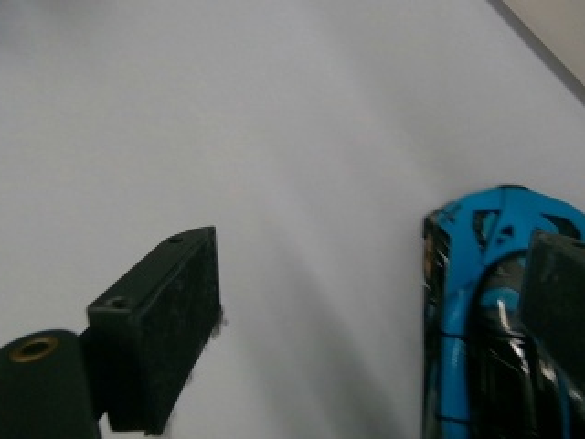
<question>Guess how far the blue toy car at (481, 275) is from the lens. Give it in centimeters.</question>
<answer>12.9 cm.</answer>
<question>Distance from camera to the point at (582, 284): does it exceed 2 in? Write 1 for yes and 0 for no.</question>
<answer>1</answer>
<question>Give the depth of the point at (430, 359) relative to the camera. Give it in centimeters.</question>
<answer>12.6 cm.</answer>
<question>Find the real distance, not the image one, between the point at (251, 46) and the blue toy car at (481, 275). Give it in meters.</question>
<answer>0.166 m.</answer>
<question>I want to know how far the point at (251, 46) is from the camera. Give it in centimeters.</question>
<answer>21.7 cm.</answer>
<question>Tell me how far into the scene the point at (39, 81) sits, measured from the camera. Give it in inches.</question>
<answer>8.9 in.</answer>
